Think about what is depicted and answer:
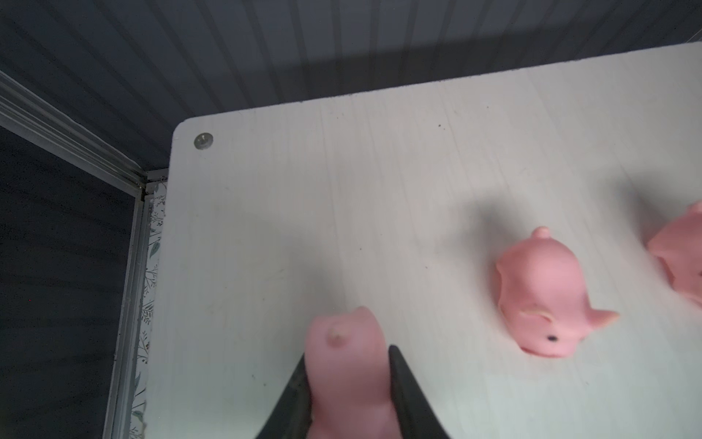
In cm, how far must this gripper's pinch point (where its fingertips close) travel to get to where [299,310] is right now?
3.7

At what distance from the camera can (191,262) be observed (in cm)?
12.9

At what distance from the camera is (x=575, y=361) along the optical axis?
0.361ft

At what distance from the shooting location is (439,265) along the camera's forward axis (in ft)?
0.411

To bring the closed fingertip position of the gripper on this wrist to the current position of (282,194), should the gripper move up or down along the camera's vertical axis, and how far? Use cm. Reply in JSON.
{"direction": "up", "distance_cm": 6.4}

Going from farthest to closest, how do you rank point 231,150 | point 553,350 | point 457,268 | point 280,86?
point 280,86, point 231,150, point 457,268, point 553,350

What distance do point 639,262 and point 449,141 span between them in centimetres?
11.0

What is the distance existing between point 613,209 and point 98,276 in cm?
71.7

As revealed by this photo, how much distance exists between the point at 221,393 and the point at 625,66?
0.984 feet

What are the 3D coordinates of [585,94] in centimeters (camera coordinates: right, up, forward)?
(15.1, 7.5, 15.8)

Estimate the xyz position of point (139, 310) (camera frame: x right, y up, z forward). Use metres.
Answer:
(-0.397, -0.158, 0.461)

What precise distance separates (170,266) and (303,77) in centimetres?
39.0

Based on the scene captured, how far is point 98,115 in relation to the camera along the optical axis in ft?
1.400

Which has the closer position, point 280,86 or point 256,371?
point 256,371

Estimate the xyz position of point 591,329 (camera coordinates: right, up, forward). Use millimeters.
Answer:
(90, -39, 93)

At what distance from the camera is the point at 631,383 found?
0.107 m

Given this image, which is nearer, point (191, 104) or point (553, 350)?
point (553, 350)

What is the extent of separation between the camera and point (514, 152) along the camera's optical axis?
14.6 centimetres

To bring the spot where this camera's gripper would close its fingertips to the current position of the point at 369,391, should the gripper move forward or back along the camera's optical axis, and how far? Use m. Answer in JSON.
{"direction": "back", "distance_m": 0.017}

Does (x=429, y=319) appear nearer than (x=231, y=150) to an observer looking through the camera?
Yes

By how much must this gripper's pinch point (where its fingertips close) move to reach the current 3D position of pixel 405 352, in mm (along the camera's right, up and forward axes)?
(25, -6, 19)

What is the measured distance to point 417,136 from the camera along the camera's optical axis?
151 millimetres

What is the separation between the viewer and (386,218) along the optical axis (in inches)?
5.28

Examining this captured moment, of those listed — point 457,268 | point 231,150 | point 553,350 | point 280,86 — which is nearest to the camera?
point 553,350

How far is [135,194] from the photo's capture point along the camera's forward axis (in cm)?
57.5

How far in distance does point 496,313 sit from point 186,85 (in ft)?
1.668

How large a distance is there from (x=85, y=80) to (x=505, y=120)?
0.559 meters
